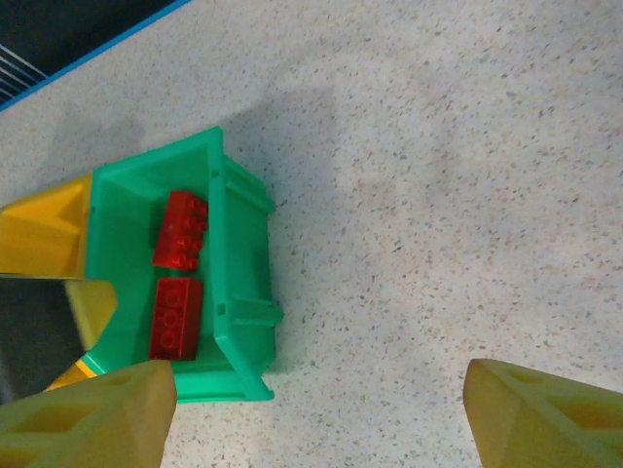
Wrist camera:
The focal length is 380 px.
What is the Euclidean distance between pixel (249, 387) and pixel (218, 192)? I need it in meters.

Roughly 0.126 meters.

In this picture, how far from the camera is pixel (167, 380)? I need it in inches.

Roughly 3.5 inches.

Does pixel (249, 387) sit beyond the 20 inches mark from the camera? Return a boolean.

False

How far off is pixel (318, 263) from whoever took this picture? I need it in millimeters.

Roughly 291 millimeters.

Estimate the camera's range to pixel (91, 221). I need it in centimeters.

Roughly 28.1 centimeters.

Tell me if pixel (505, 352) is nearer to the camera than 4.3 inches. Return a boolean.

False

